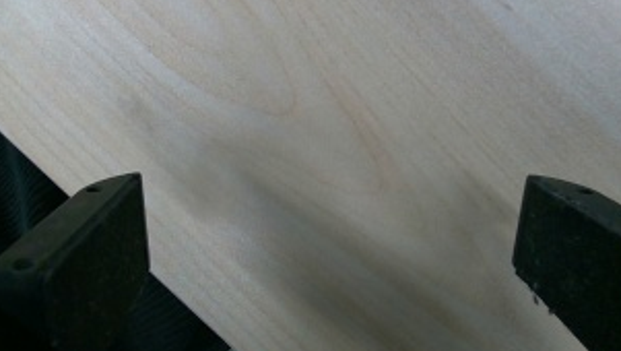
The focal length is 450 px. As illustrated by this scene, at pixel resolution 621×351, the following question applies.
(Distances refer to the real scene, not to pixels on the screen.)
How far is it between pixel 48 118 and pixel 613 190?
154 millimetres

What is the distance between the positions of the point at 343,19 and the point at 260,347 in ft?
0.317

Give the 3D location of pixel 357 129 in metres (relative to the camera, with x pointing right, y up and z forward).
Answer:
(0.012, 0.012, 0.118)

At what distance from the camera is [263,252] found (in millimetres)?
128

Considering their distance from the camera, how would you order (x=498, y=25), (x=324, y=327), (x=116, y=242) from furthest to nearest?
(x=324, y=327) → (x=498, y=25) → (x=116, y=242)

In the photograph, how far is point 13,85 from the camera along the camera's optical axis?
124mm

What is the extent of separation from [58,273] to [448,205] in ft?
0.305

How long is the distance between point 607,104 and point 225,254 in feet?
0.350

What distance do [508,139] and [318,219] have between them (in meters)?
0.053

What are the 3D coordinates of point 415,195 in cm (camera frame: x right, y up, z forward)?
(2.8, -0.5, 12.1)

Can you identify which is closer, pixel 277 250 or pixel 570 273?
pixel 570 273

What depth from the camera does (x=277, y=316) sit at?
13.2cm

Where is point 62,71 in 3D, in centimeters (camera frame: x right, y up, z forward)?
(-7.0, 2.9, 12.2)

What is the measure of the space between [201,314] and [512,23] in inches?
4.58

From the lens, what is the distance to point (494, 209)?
0.120 m

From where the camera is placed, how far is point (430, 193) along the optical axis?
0.120 m

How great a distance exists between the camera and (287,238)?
0.127 metres

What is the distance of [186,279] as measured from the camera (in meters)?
0.132

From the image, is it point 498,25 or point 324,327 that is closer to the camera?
point 498,25

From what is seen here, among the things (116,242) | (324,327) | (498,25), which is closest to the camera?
(116,242)

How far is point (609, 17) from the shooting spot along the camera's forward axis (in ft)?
0.353

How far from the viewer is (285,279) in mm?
129

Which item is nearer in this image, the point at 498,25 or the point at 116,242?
the point at 116,242
